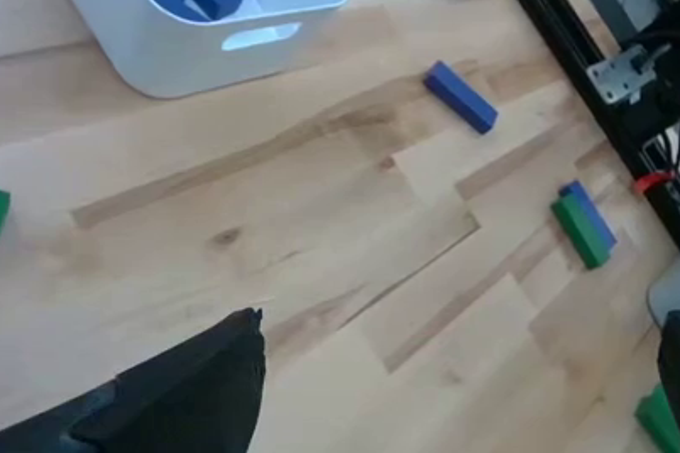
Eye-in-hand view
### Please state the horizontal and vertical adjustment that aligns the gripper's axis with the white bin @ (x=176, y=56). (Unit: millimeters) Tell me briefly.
You'd move 142 mm left and 47 mm up.

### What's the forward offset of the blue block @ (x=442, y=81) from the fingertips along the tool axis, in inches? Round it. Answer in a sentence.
The remaining forward travel before the fingers are even with the blue block @ (x=442, y=81) is 16 in.

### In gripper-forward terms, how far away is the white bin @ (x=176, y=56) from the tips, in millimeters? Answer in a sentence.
Depth-wise, along the approach, the white bin @ (x=176, y=56) lies in front of the fingers by 217 mm.

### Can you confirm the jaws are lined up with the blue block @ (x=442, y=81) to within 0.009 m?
No.

